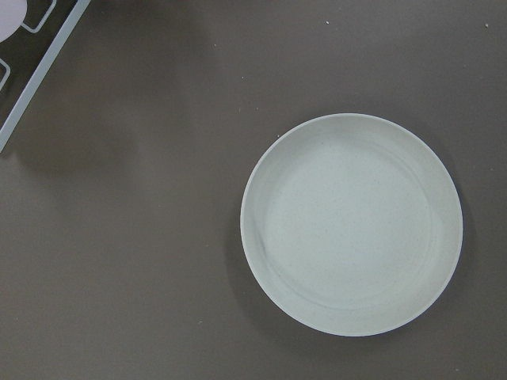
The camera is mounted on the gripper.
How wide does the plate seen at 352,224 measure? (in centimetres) about 20.7 cm
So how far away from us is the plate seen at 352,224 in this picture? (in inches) about 14.0 in
